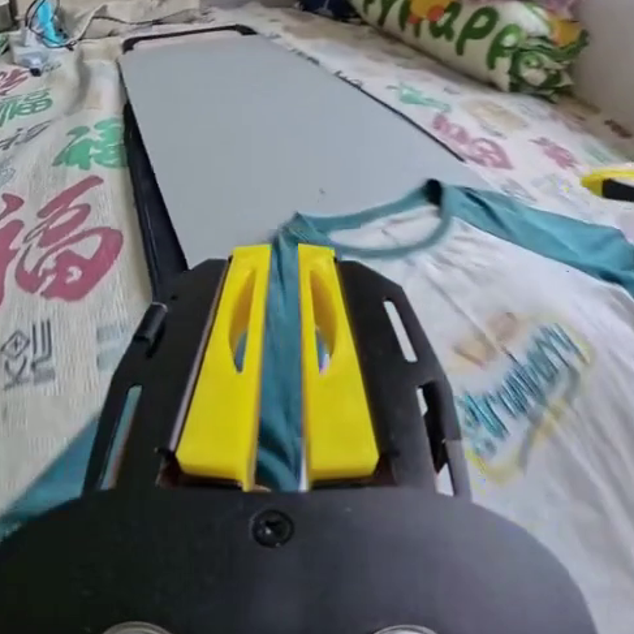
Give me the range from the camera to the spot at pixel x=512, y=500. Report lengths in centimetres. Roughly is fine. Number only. 35
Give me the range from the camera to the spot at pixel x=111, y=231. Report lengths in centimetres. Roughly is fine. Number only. 50
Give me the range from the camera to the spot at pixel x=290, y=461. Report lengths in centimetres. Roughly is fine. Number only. 34
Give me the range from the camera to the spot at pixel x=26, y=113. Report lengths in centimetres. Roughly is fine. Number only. 68
